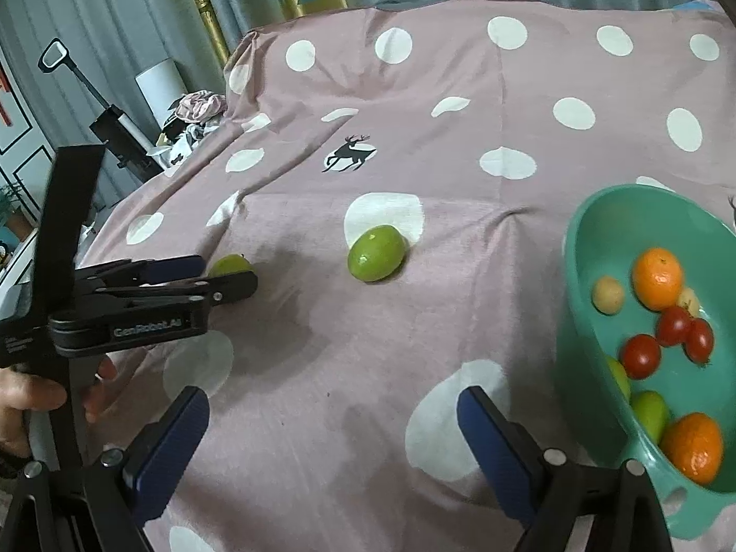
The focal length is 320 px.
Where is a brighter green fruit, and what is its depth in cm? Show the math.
Pixel: (377, 252)
Endpoints: (352, 274), (400, 234)
Size in pixels = sqrt((400 - 352)^2 + (274 - 234)^2) = 62 px
Actual size ≈ 4.8 cm
Depth = focal length * actual size / size in pixels = 320 * 4.8 / 62 = 24.8 cm
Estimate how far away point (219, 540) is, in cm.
12.0
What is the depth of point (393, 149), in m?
0.37
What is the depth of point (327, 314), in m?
0.24
